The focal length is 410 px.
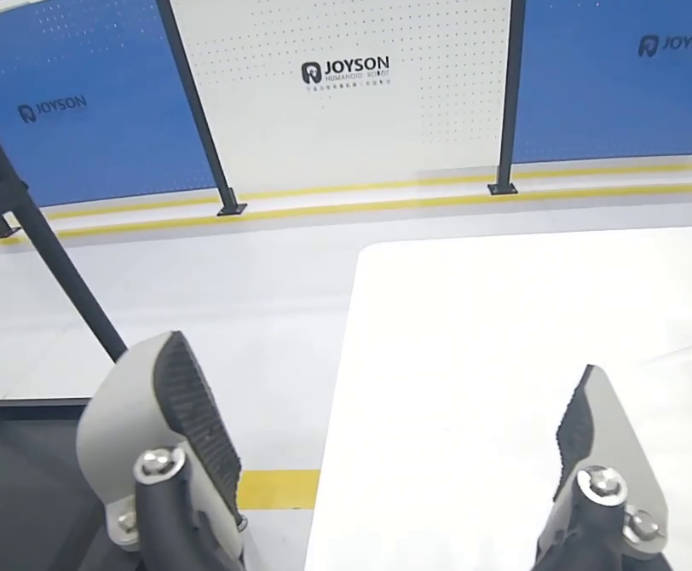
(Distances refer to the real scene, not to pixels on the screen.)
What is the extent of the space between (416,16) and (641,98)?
1098 mm

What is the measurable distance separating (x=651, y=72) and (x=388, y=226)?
1.36 metres

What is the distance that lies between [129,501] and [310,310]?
145.0cm

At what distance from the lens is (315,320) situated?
1.47 meters

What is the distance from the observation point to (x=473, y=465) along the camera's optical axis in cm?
25.5

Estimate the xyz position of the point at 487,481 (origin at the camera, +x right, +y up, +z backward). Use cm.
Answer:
(9.2, -12.7, -24.3)

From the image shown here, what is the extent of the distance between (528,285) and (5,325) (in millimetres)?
2099

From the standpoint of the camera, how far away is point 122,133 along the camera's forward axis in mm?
2108

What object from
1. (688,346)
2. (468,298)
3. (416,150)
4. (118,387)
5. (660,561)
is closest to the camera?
(660,561)

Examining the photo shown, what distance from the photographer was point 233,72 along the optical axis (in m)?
1.98

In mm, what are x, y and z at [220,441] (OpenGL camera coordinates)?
(-35, -43, -110)

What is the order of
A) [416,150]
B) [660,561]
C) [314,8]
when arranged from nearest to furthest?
1. [660,561]
2. [314,8]
3. [416,150]

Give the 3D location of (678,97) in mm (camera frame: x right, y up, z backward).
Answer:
(1536, 885, -1837)

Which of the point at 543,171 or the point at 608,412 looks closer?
the point at 608,412

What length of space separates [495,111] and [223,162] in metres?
1.37

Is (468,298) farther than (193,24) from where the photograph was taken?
No

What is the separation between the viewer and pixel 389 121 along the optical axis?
2.09 m

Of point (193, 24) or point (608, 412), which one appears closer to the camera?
point (608, 412)

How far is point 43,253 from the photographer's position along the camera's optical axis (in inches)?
19.38

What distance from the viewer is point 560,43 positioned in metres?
1.83

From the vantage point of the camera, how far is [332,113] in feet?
6.82

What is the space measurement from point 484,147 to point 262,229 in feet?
3.95

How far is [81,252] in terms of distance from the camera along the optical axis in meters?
2.25
